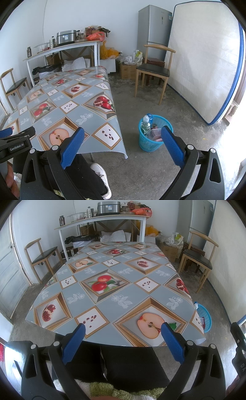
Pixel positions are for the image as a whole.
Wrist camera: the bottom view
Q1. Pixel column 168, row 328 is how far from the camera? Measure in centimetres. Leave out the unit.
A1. 9.3

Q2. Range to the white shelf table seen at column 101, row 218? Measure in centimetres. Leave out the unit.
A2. 73.9

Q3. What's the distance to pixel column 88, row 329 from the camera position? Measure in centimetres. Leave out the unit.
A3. 19.9

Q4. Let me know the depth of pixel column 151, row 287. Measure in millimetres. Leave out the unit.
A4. 296

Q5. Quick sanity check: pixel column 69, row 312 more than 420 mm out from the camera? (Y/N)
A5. N

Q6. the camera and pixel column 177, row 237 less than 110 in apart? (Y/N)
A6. Y

